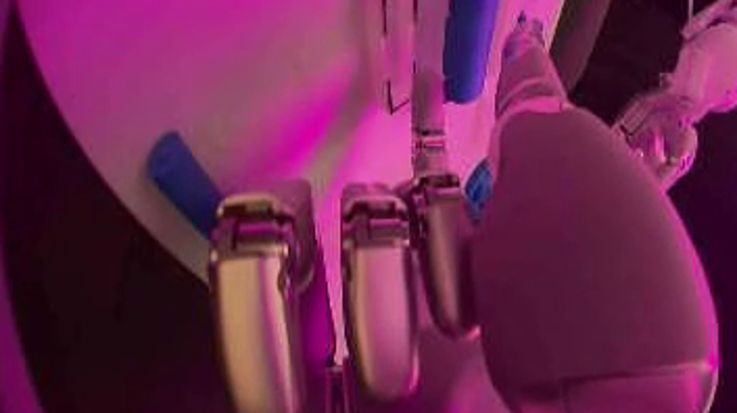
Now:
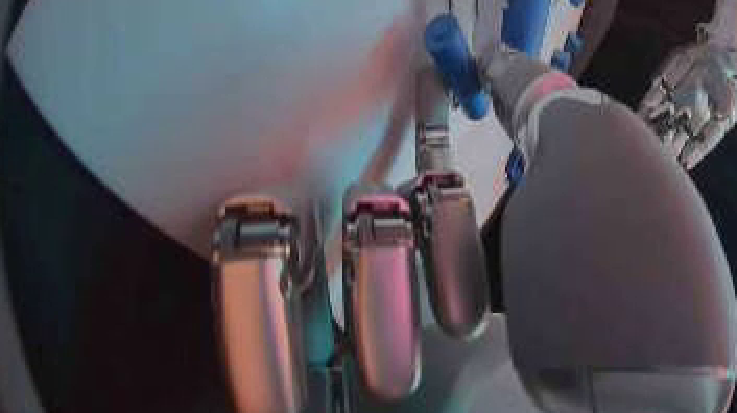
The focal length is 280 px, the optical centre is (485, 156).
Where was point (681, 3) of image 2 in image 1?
[654, 61]
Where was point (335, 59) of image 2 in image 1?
[269, 34]
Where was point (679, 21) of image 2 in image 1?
[650, 78]
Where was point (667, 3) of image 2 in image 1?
[639, 60]
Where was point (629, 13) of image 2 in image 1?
[602, 67]
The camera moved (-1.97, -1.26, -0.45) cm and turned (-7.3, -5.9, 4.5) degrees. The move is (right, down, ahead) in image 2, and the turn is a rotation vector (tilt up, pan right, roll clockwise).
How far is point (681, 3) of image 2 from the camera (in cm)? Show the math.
In image 1: (654, 61)
Lens distortion: too large to triangulate
Depth ≈ 134.0 cm
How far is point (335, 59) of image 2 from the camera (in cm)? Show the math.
In image 1: (269, 34)
Lens distortion: too large to triangulate
Depth ≈ 8.6 cm
